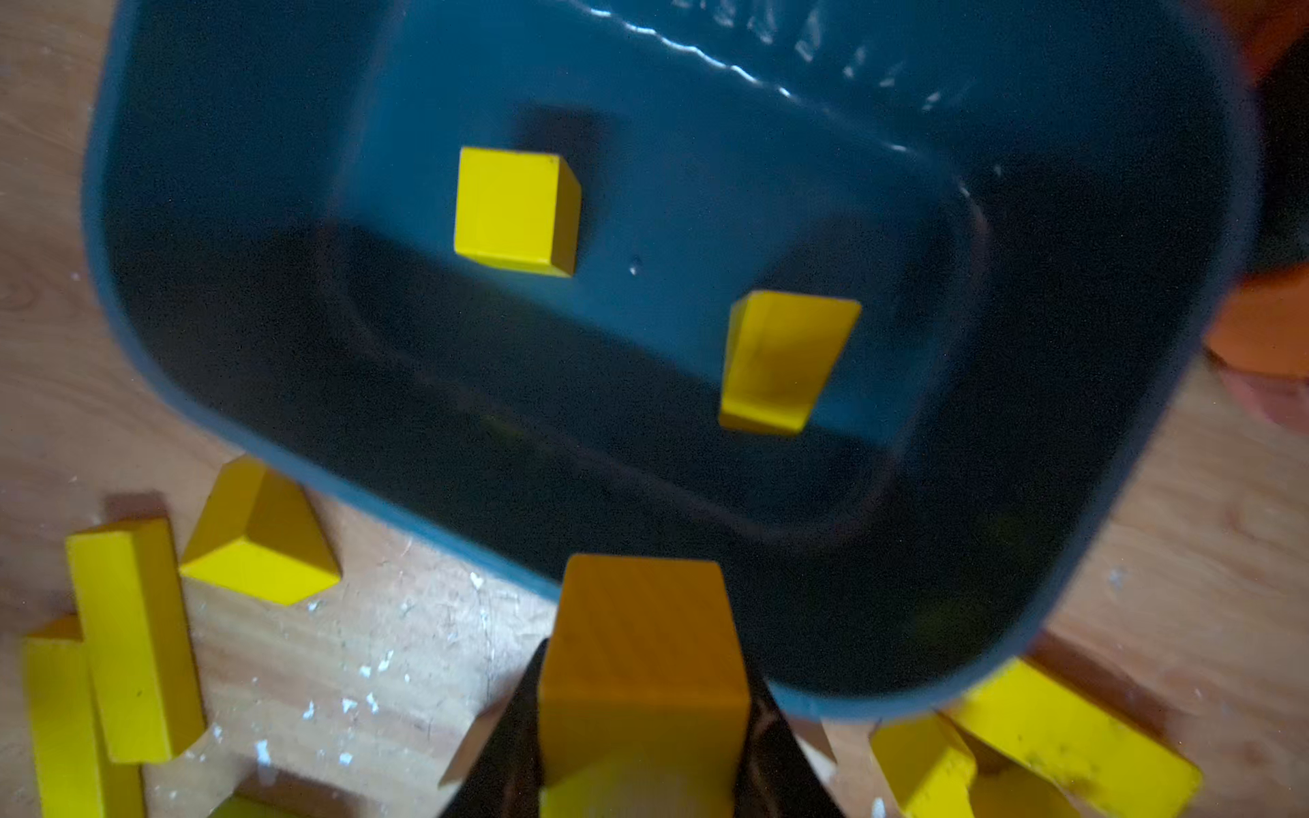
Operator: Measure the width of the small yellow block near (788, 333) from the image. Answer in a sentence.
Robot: Edge to edge, the small yellow block near (788, 333) spans 3.1 cm.
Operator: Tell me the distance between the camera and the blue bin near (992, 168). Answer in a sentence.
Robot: Looking through the camera, the blue bin near (992, 168) is about 13.9 cm away.
